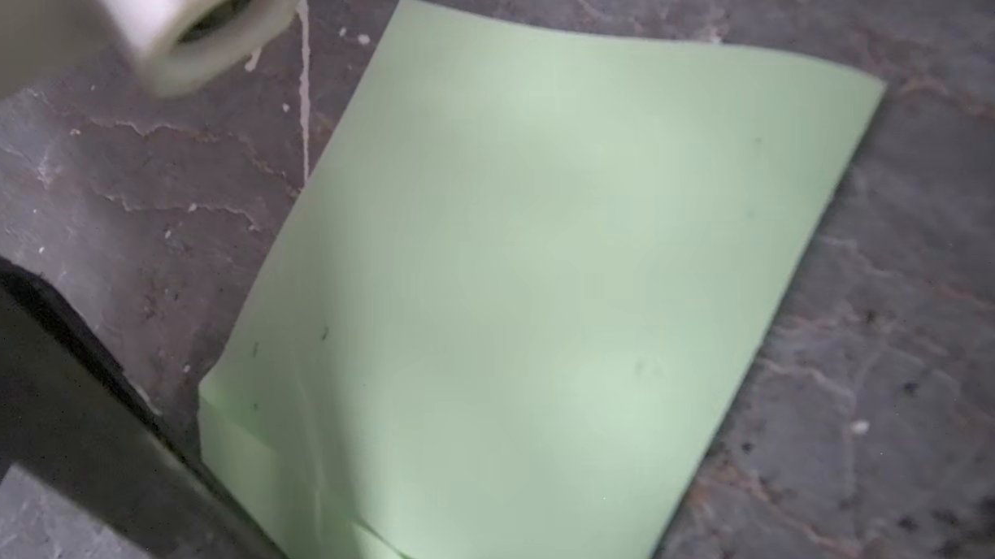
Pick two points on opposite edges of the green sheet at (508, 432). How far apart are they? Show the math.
Actual size ≈ 9.8 cm
Opposite edges: (248, 300), (669, 514)
Size in pixels = √((669 - 248)² + (514 - 300)²) = 472 px
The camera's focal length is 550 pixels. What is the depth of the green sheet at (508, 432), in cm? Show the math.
Depth = focal length · actual size / size in pixels = 550 · 9.8 / 472 = 11.4 cm
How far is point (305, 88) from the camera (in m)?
0.138
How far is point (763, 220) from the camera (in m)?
0.092
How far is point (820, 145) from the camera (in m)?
0.091
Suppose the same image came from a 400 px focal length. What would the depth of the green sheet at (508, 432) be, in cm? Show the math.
Depth = focal length · actual size / size in pixels = 400 · 9.8 / 472 = 8.3 cm
